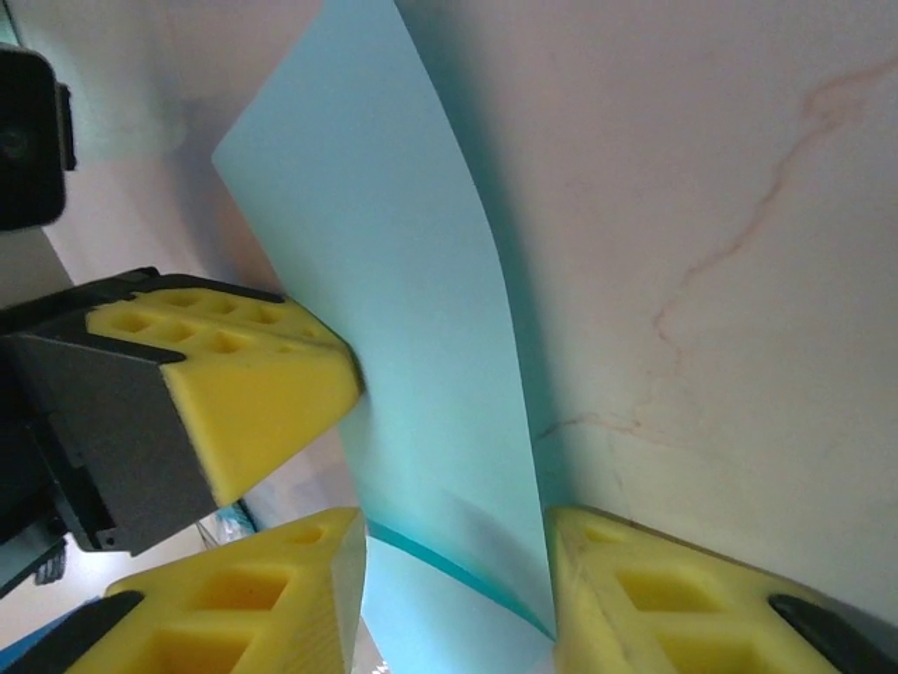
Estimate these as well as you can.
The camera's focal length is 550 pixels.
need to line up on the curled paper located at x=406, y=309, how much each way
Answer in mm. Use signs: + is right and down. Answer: (-9, -30)
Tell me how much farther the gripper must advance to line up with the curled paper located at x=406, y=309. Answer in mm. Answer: 27
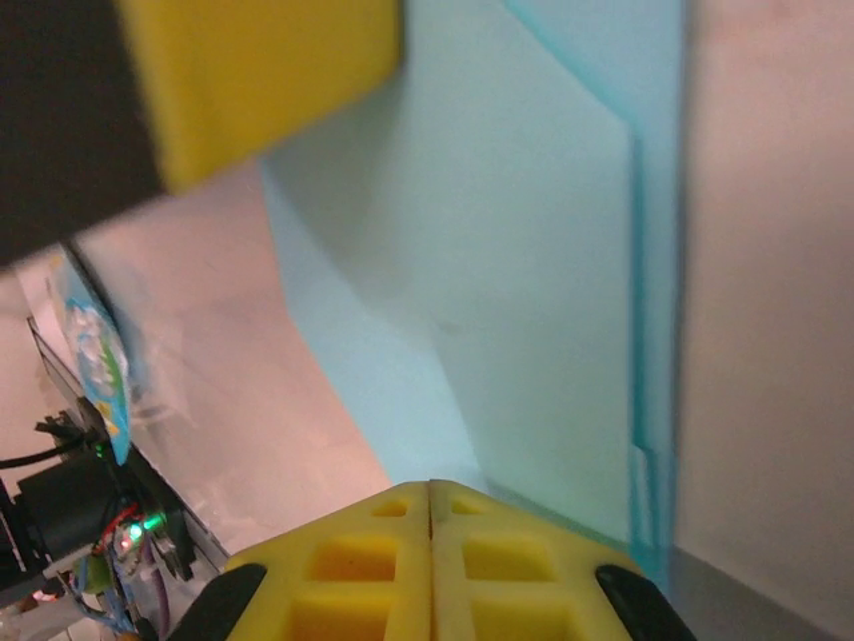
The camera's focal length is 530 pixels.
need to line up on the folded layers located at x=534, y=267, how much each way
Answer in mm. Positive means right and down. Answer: (+15, -45)
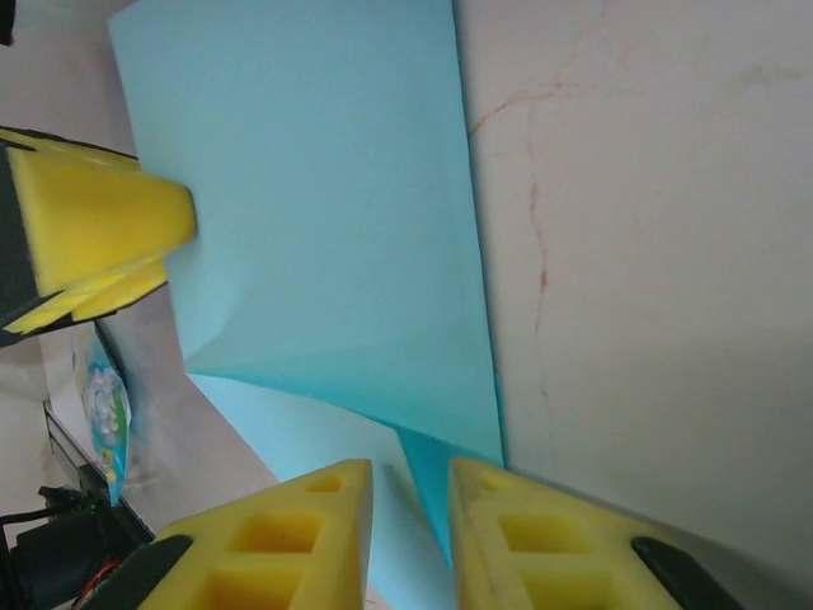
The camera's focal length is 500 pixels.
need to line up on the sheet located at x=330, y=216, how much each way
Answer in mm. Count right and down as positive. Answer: (-19, -38)
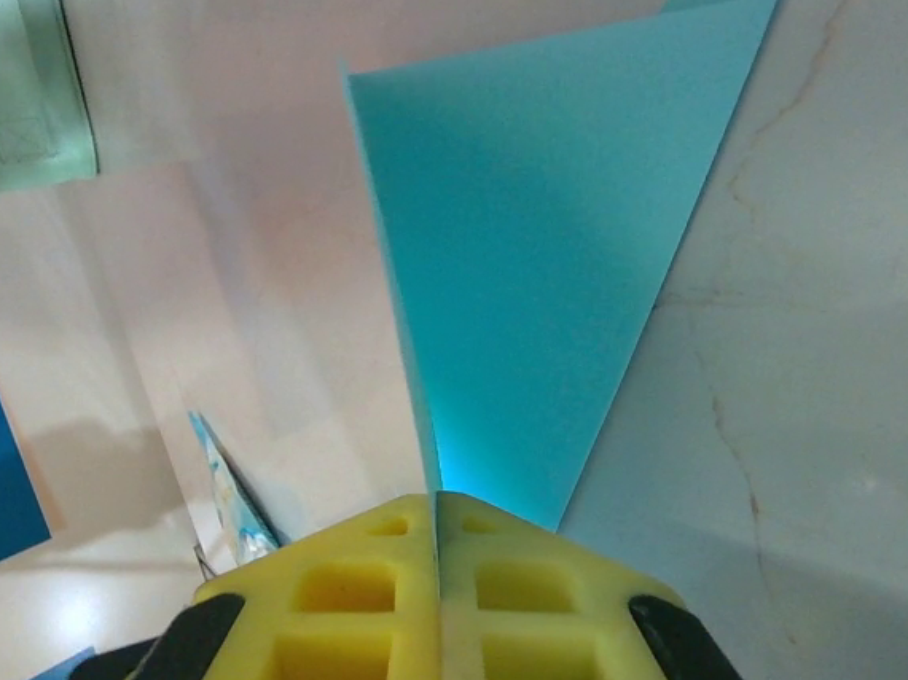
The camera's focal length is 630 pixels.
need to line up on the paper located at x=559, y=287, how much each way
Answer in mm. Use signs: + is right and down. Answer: (+22, -23)
